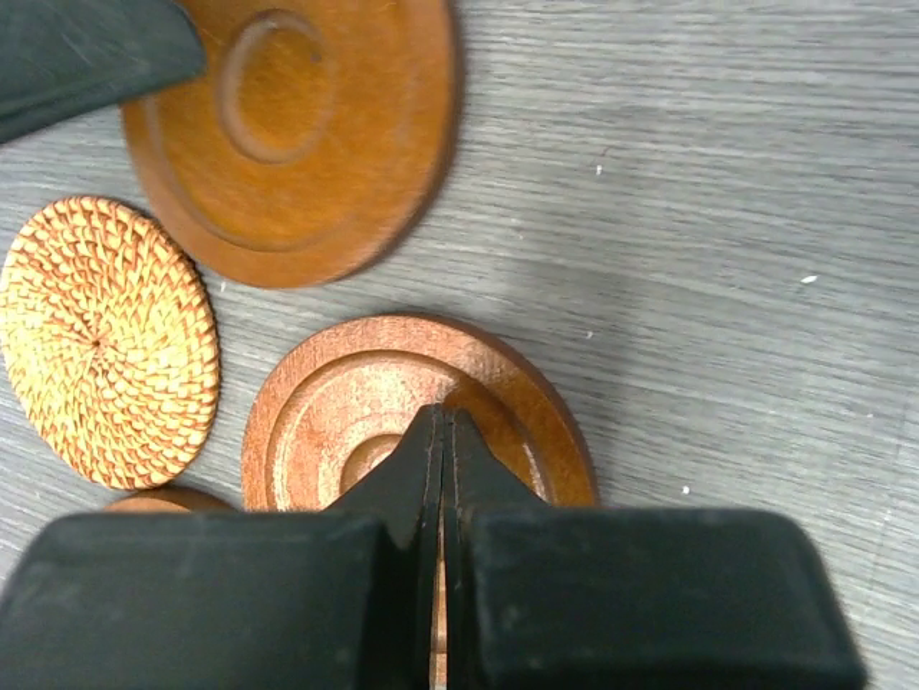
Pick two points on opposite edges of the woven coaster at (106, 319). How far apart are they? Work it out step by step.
Actual size ≈ 10.5 cm
Edges: (109, 200), (109, 485)
Size in the image = 485 - 200 = 285 px
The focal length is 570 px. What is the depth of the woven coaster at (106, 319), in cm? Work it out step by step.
Depth = focal length * actual size / size in the image = 570 * 10.5 / 285 = 21.0 cm
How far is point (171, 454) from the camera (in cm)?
19.7
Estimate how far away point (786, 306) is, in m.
0.13
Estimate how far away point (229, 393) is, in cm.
19.0
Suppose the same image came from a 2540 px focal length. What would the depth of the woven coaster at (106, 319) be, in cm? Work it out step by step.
Depth = focal length * actual size / size in the image = 2540 * 10.5 / 285 = 93.6 cm
